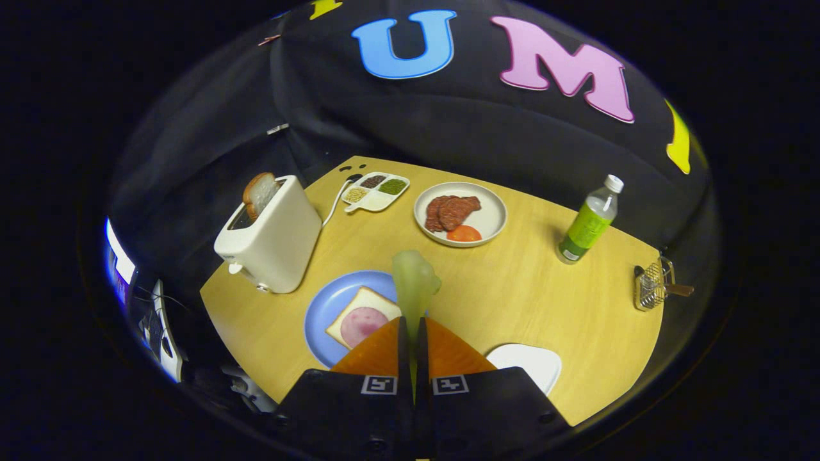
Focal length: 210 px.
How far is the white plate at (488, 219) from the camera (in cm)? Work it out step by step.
Real span ≈ 20.9 cm
Edge pixels: (414, 214), (507, 214)
Span in the image = 507 - 414 = 93 px
Depth = focal length · real span / span in the image = 210 · 20.9 / 93 = 47.2 cm
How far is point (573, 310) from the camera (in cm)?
27.9
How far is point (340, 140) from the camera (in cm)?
79.1
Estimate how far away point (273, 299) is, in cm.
35.0
